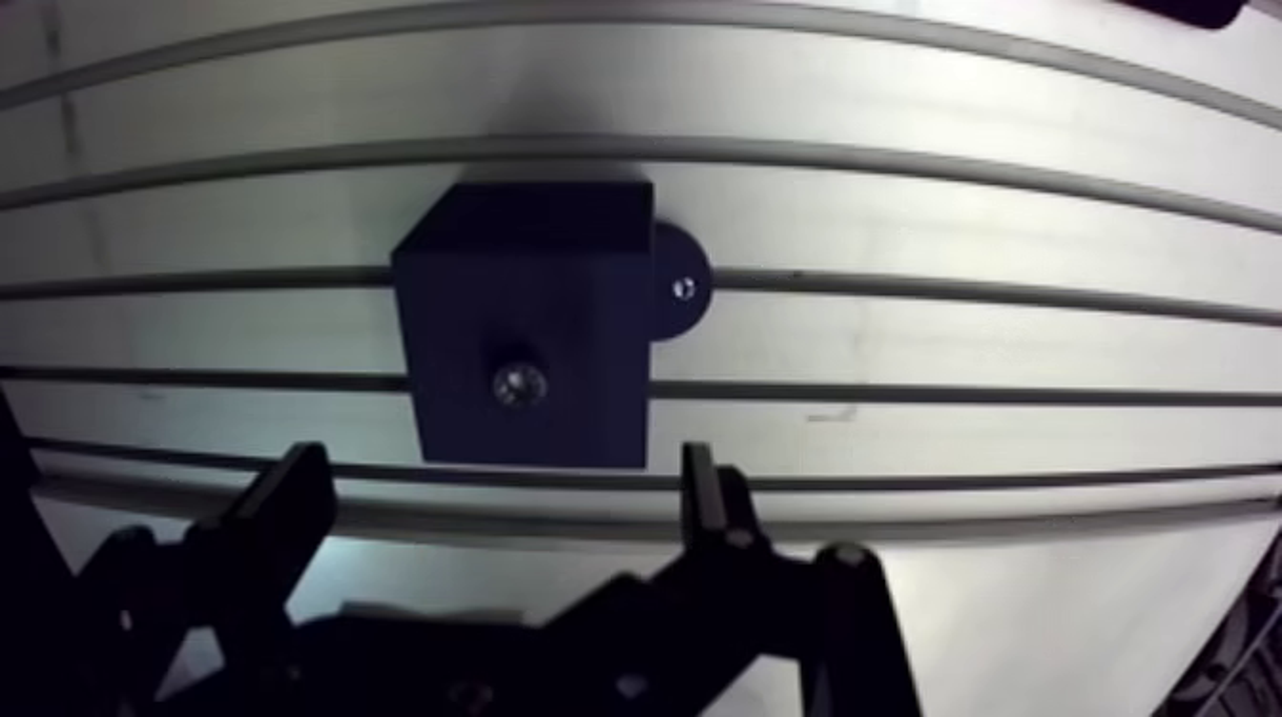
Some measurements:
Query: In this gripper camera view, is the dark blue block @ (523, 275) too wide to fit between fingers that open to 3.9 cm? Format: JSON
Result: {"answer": true}
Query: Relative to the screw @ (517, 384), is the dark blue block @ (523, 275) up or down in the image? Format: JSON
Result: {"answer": "up"}
